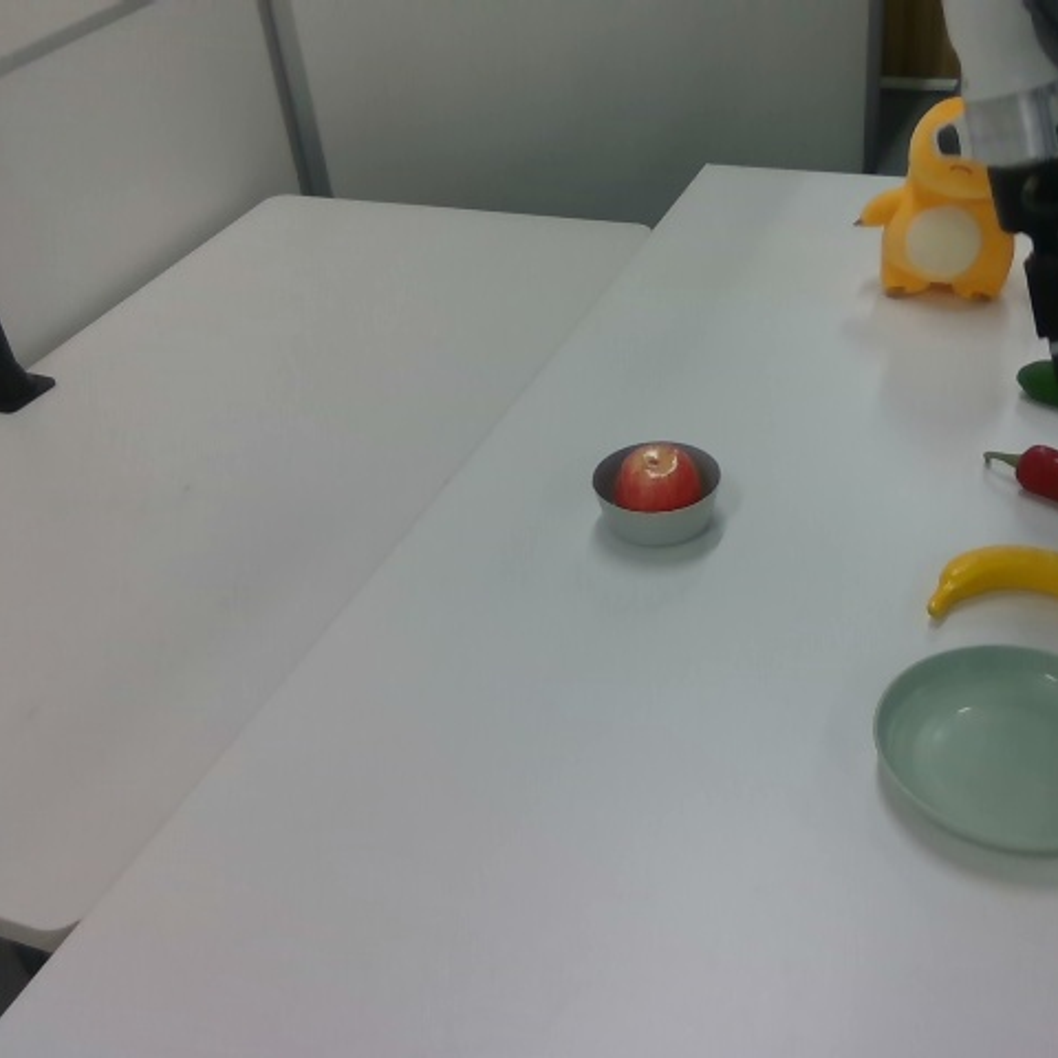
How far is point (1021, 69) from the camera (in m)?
0.935
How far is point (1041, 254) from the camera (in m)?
0.994
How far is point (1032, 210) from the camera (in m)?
0.983
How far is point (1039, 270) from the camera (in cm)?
97.2
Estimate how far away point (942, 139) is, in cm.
104.1
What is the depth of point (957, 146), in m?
1.024
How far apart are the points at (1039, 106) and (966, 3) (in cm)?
8.8
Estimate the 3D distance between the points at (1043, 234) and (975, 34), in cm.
15.3
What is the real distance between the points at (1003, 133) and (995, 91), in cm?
3.0
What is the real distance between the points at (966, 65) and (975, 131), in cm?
4.7
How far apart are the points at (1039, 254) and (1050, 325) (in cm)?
5.5
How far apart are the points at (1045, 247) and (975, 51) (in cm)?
15.1
